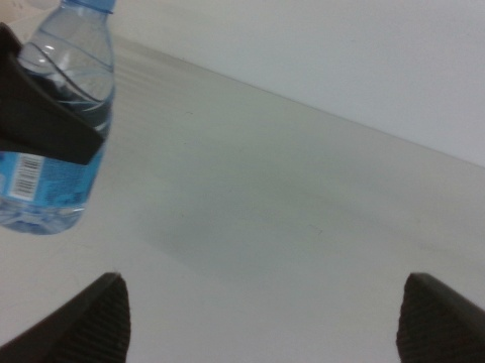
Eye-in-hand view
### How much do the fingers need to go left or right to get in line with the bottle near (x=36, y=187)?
left 12.1cm

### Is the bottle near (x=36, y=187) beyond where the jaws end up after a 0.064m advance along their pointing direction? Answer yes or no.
yes

